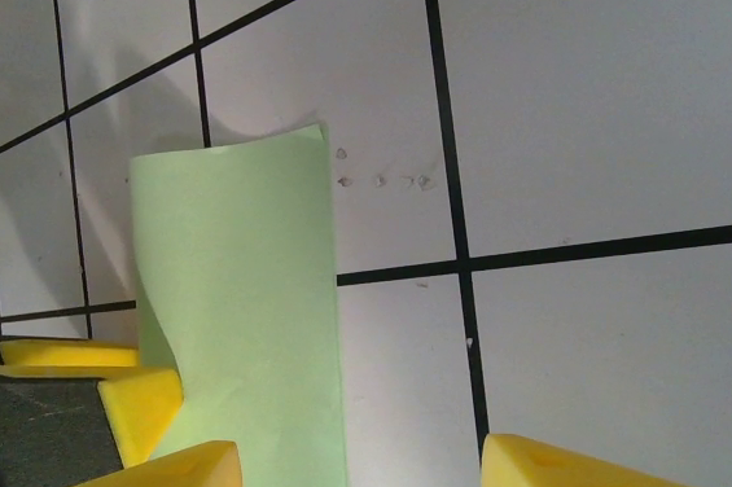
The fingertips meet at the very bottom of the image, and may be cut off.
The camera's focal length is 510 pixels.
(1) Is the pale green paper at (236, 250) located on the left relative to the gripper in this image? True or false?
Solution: true
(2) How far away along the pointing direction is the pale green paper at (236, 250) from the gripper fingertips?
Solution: Still 0.113 meters.
